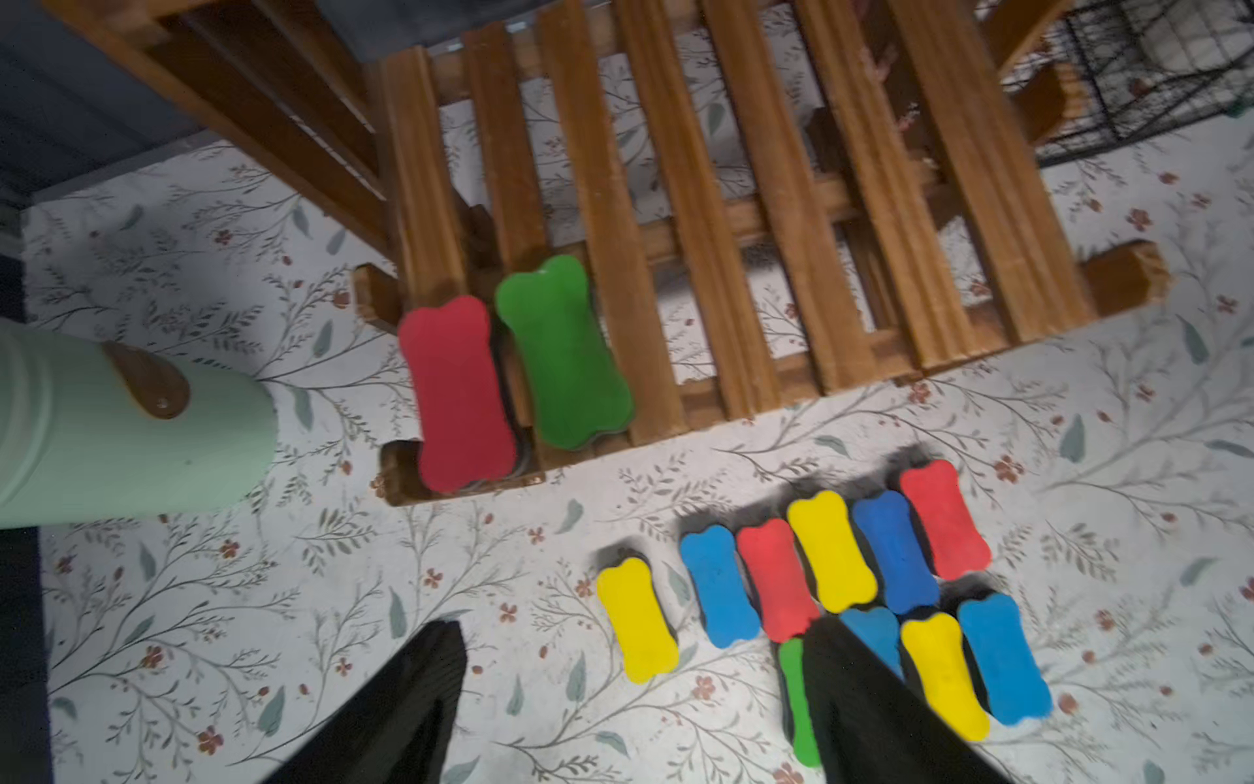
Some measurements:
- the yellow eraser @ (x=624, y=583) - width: 3.3 cm
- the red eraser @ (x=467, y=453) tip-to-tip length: 6.6 cm
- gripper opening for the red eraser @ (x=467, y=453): 3.3 cm
